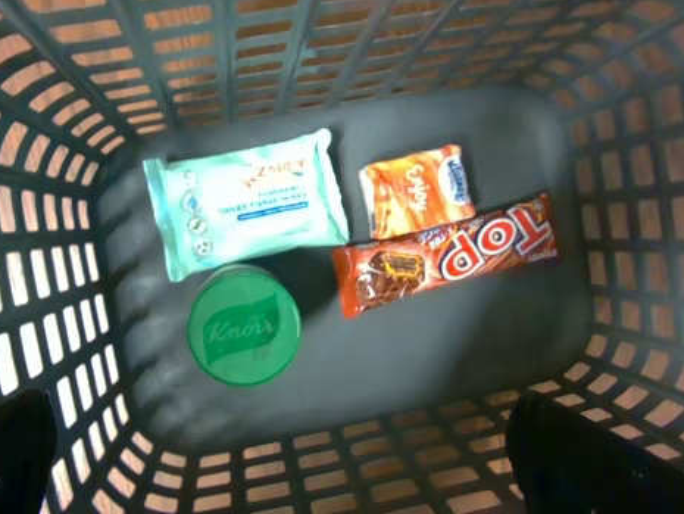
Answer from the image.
Q1. Turned upside down, would this picture show the brown-orange snack bar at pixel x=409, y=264 on the gripper's left?
A1. yes

Q2. Leave the rightmost of the two items and take the other. Which one gets taken, the green lid or the brown-orange snack bar?
A2. the green lid

